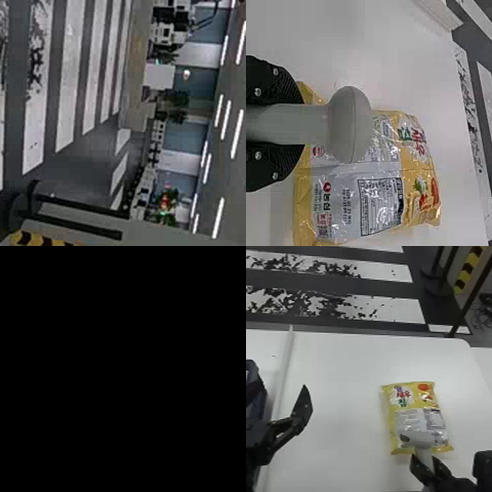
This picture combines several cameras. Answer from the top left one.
The point at x=6, y=210 and the striped floor at pixel x=42, y=99 are 99 cm apart.
Behind the point at x=6, y=210, at a greater camera distance, sits the point at x=212, y=69, by 1137 cm.
Comparing the point at x=99, y=237 and the point at x=243, y=228, the smaller distance from the camera belongs to the point at x=99, y=237.
In terms of distance to the camera, between the point at x=153, y=236 and the point at x=113, y=125 the larger belongs to the point at x=113, y=125.
